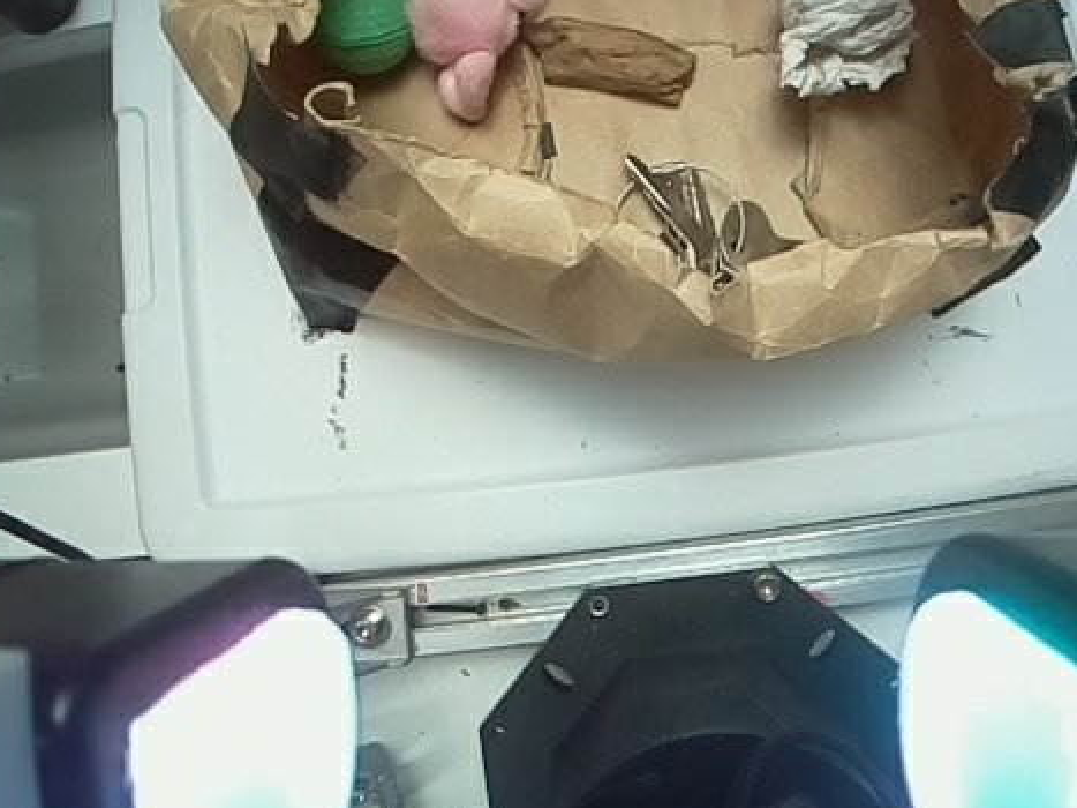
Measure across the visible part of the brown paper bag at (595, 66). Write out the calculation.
True size ≈ 23.2 cm
Opposite edges: (187, 66), (1071, 66)
Apparent size = 1071 - 187 = 884 px
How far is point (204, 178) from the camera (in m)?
0.298
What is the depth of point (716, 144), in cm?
29.2
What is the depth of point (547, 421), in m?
0.285
